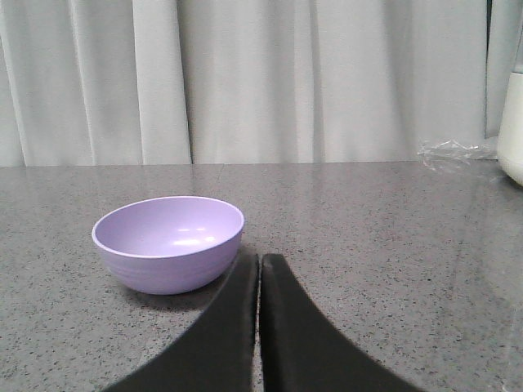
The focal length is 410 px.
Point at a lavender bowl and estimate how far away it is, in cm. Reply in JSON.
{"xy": [164, 245], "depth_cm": 41.3}
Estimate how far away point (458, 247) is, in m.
0.438
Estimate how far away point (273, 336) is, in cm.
8.0
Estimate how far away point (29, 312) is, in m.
0.343
